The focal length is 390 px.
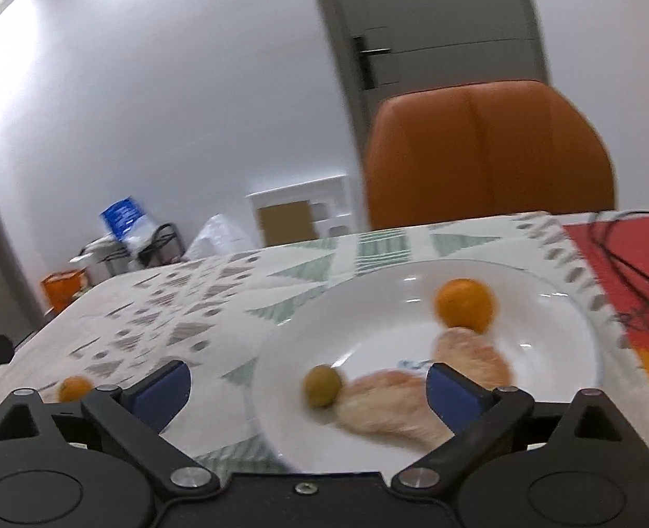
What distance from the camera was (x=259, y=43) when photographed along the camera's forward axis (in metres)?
1.48

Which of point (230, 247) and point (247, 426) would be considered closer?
point (247, 426)

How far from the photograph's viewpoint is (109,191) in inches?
76.03

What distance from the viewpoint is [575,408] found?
7.2cm

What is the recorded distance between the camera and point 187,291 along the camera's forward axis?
0.47 meters

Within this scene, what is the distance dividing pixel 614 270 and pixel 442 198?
39.3 cm

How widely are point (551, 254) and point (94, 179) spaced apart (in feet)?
7.43

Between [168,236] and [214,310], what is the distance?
169.5cm

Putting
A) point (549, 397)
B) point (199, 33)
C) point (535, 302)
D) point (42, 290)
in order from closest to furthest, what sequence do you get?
point (549, 397) → point (535, 302) → point (199, 33) → point (42, 290)

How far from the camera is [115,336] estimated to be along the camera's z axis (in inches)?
15.45

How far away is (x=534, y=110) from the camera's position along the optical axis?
0.61 m

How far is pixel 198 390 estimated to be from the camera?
0.916 feet

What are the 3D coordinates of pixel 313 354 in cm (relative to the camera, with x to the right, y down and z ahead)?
(-0.7, 6.2, 26.4)

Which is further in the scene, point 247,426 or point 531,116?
point 531,116

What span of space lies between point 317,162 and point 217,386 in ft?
4.92

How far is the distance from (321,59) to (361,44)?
0.584ft

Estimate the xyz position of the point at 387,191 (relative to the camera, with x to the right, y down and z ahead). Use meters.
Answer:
(0.105, -0.120, 0.631)

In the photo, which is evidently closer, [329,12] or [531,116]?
[531,116]

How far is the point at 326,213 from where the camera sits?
1.75 metres

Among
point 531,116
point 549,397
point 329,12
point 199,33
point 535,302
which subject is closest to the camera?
point 549,397

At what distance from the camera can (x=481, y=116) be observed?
2.145 ft

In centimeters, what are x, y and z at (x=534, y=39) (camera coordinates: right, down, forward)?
(87.5, -92.8, 124.0)

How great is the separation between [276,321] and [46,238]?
8.640 ft
